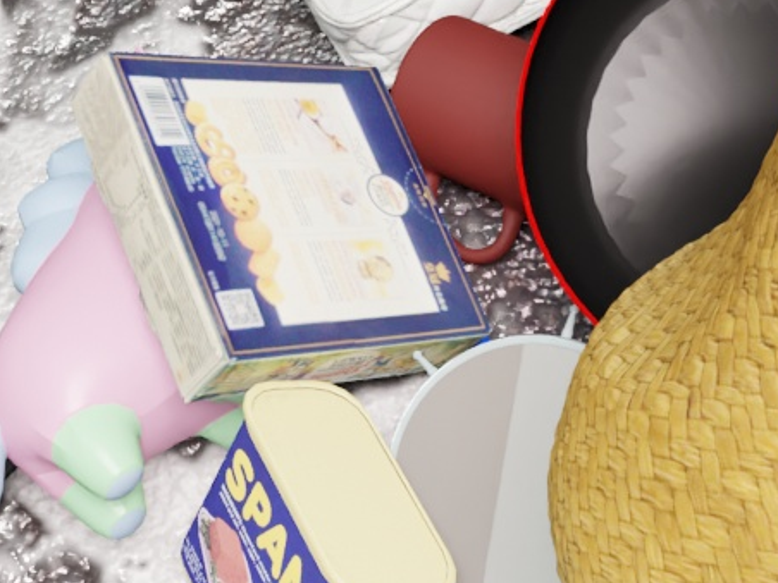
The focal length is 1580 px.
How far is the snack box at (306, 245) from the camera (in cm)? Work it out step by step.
Edge pixels: (203, 57), (336, 383)
Actual size ≈ 15.2 cm
Apparent size = √((336 - 203)² + (383 - 57)²) = 352 px
Distance = focal length × actual size / apparent size = 1580 × 15.2 / 352 = 68.2 cm
